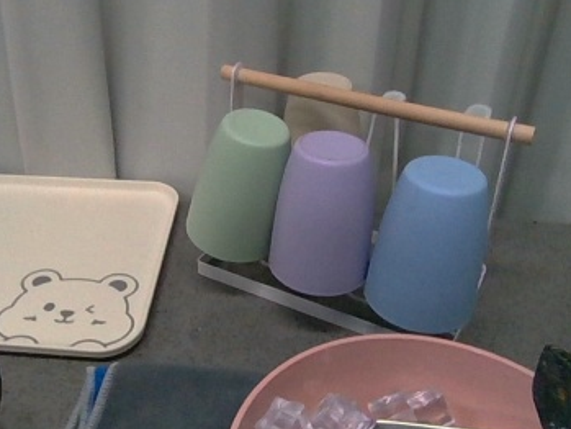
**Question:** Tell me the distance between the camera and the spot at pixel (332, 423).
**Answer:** 0.36 metres.

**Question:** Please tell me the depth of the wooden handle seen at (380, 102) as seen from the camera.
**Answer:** Depth: 0.52 metres.

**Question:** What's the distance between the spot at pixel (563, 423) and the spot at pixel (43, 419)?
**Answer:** Close to 0.42 metres.

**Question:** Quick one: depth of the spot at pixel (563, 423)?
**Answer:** 0.09 metres or so.

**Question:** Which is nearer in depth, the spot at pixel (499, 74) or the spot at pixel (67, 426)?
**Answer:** Looks like the spot at pixel (67, 426).

